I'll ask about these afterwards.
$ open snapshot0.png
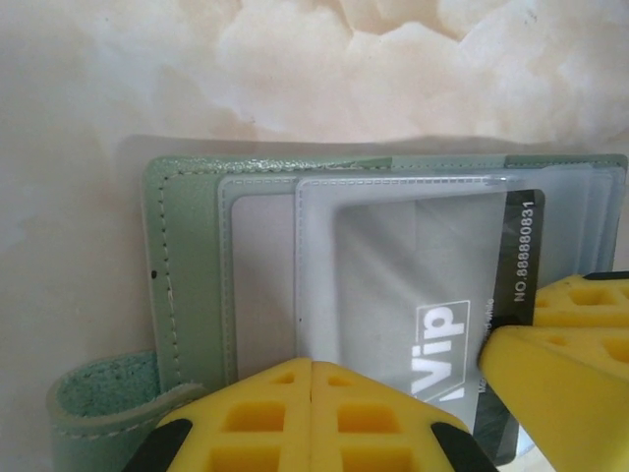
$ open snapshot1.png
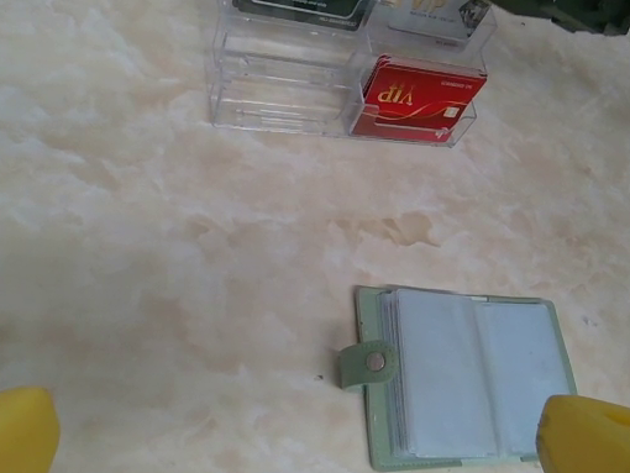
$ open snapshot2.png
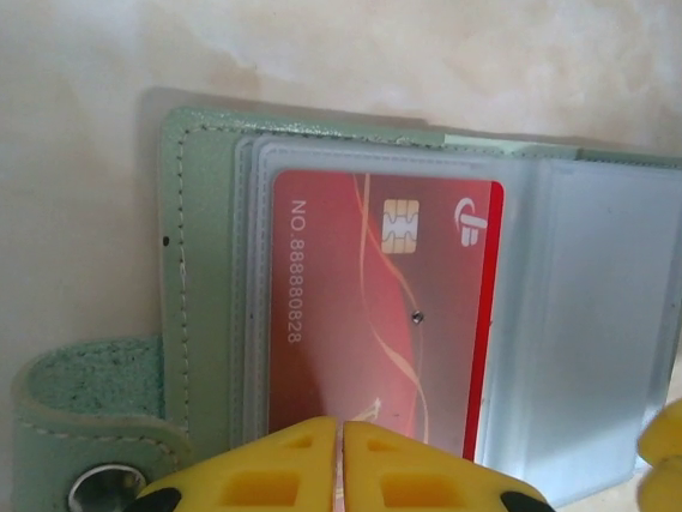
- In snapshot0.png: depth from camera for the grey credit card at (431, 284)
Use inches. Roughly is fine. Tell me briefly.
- I'd estimate 4 in.
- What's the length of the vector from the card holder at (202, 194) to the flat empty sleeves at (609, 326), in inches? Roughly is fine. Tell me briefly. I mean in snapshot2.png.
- It comes to 5 in.
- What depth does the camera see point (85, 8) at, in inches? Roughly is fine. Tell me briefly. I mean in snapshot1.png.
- Approximately 12 in.
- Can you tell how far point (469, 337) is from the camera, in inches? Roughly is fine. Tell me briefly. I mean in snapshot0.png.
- Maybe 4 in.
